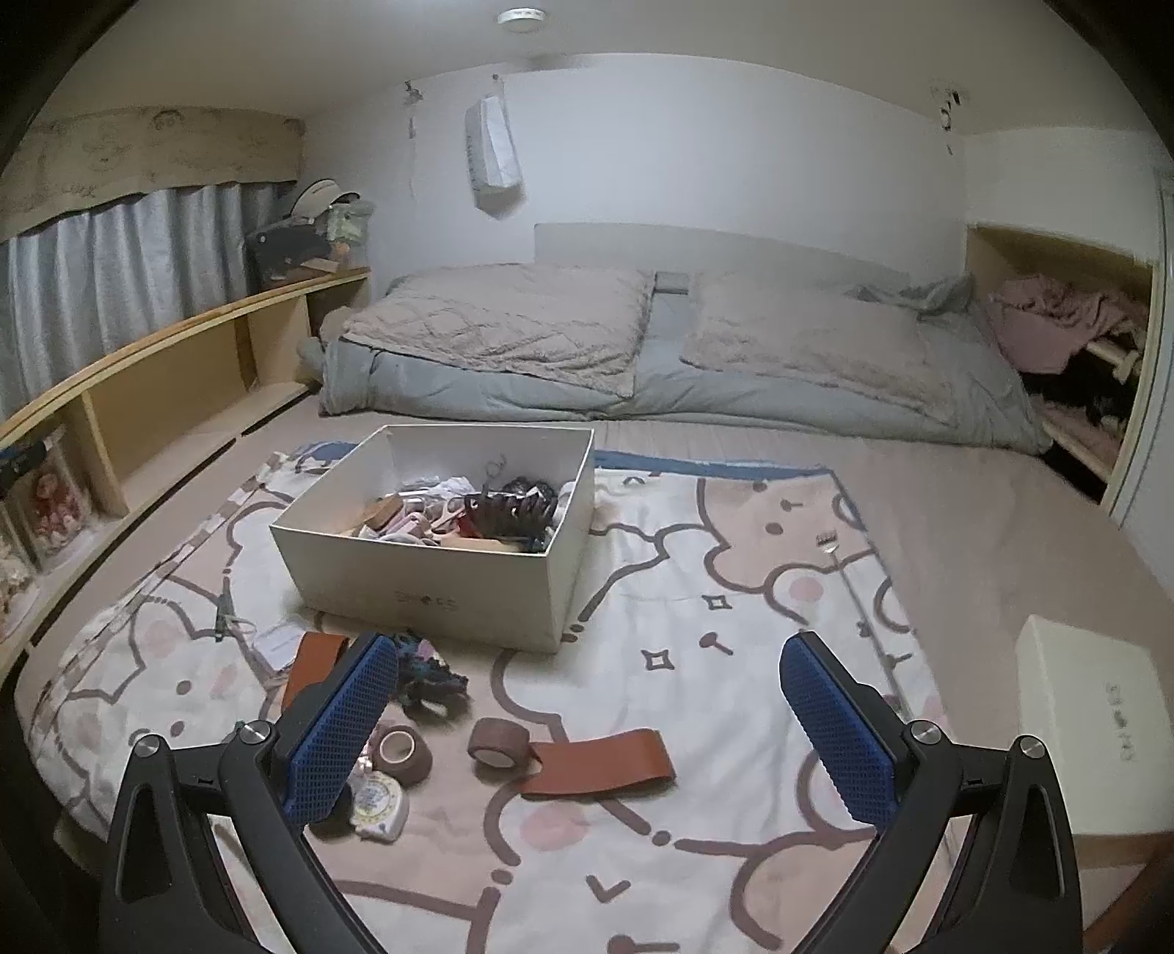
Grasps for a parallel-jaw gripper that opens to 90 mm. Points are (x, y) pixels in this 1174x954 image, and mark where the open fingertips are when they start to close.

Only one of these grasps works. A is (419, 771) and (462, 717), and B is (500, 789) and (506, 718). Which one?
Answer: B

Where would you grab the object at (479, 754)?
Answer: [[461, 722], [558, 770]]

